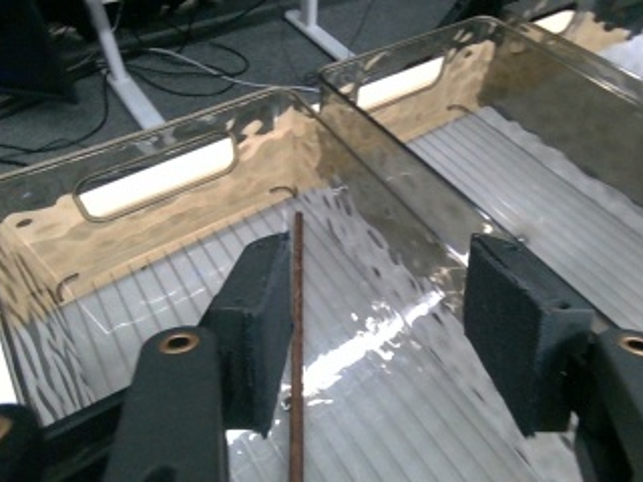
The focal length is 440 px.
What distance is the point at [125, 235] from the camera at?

About 24.4 cm.

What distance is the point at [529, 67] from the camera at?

About 31.0 cm.

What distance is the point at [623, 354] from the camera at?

About 6.1 cm.

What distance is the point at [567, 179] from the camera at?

About 31.1 cm.

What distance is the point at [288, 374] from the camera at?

About 21.5 cm.

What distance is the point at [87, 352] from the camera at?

About 21.8 cm.

